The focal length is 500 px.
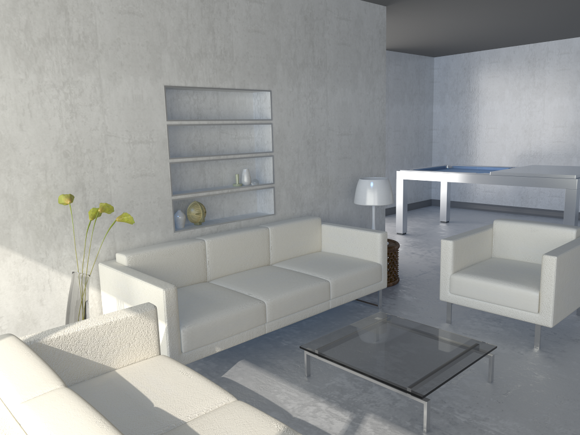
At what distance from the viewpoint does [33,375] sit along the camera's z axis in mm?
1502

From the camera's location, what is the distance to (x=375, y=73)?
4780 millimetres

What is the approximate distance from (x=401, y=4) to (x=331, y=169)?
174 cm

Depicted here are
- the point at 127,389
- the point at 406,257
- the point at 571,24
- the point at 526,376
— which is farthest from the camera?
the point at 571,24

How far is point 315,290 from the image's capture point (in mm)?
3265

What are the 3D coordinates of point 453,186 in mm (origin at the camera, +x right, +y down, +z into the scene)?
(2754, -528, 8437)

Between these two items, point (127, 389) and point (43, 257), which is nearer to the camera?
point (127, 389)

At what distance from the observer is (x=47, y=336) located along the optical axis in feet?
6.44

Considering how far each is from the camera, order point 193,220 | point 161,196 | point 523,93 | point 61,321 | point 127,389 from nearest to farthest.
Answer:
point 127,389 < point 61,321 < point 161,196 < point 193,220 < point 523,93

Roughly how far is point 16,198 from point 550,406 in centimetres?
297

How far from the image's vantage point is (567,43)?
272 inches

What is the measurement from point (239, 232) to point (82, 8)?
1.70m

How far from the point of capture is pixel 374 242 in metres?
3.76

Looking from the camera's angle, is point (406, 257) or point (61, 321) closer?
point (61, 321)

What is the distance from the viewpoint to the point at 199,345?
2.68 m

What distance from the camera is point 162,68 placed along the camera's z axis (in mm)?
3275

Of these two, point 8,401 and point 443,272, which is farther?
point 443,272

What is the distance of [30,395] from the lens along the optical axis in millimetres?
1400

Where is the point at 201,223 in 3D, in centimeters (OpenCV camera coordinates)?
(-66, 4, 371)

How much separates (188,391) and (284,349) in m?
1.30

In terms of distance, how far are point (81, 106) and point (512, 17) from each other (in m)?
4.67

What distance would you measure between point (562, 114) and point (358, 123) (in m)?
4.04

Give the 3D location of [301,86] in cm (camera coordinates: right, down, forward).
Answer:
(10, -108, 414)
